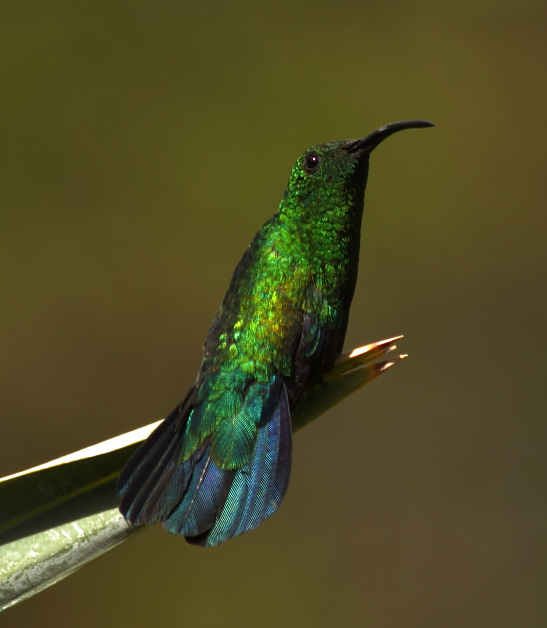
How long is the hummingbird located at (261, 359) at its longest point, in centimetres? 10.8 centimetres
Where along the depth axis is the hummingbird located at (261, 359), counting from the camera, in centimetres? 28.3 centimetres
